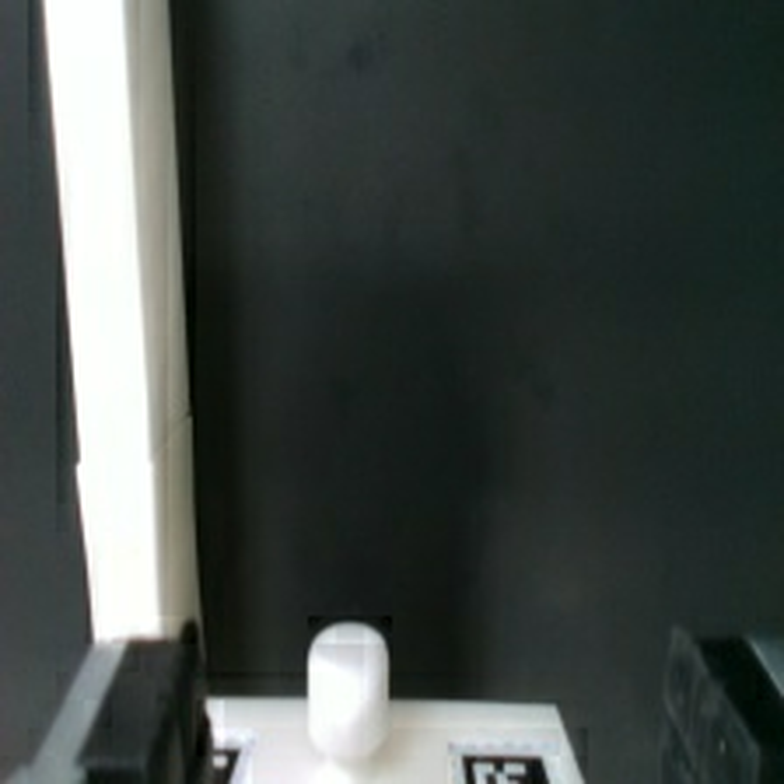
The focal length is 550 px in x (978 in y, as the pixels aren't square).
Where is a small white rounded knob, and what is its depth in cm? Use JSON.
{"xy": [344, 687], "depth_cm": 12.2}
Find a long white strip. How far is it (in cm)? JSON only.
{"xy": [124, 316], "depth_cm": 15.1}
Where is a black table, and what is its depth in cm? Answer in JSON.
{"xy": [491, 316], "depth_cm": 18.1}
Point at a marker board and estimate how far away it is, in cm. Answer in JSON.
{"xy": [386, 750], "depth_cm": 13.6}
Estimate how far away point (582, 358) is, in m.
0.183
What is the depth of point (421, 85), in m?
0.172
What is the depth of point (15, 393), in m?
0.185
